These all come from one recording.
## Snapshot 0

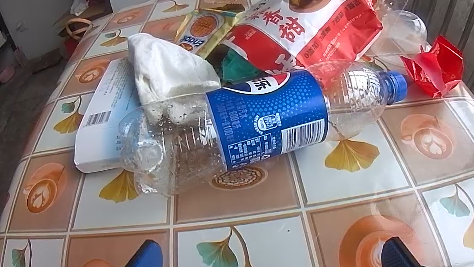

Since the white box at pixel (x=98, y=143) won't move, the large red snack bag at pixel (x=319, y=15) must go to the left in the image to meet it.
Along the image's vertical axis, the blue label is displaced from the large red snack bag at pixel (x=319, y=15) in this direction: down.
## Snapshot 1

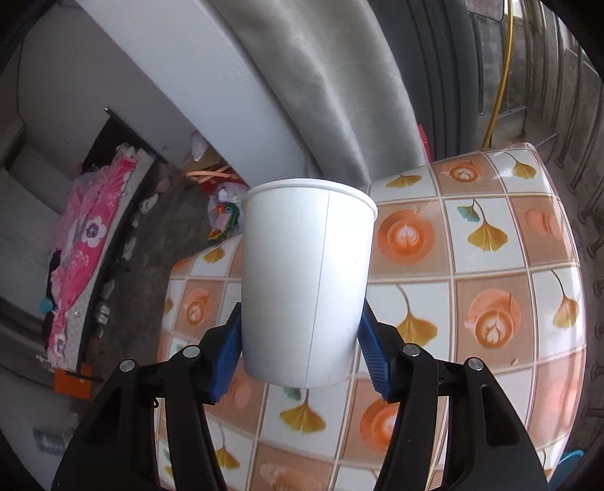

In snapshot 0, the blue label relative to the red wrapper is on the left.
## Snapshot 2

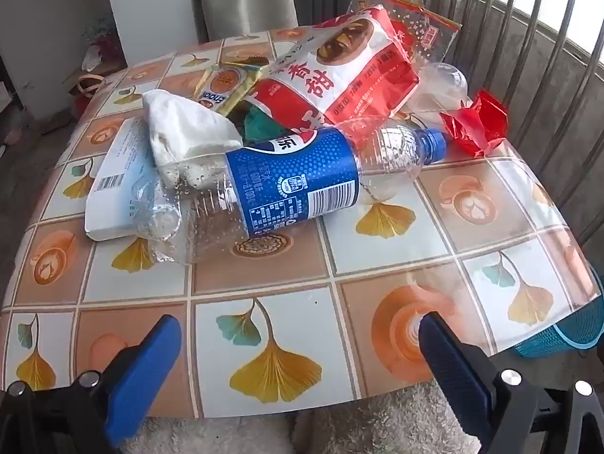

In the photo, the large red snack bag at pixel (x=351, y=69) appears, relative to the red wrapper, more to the left.
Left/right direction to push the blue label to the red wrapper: right.
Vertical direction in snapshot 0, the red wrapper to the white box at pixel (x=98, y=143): down.
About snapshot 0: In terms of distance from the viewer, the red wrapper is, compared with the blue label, farther.
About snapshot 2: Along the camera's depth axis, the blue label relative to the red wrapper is closer.
